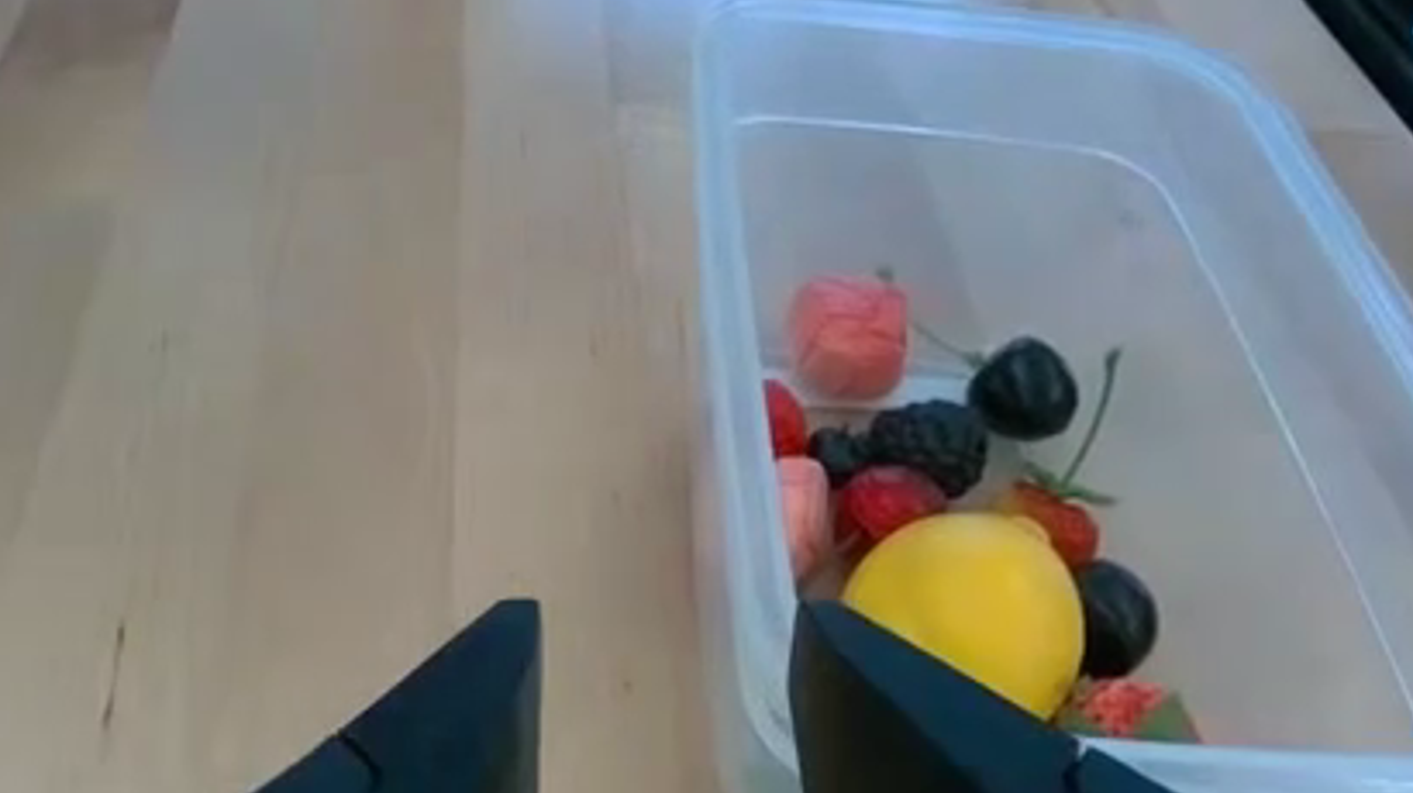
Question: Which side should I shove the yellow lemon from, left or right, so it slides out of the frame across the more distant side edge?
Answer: right

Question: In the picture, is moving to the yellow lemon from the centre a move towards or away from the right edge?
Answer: towards

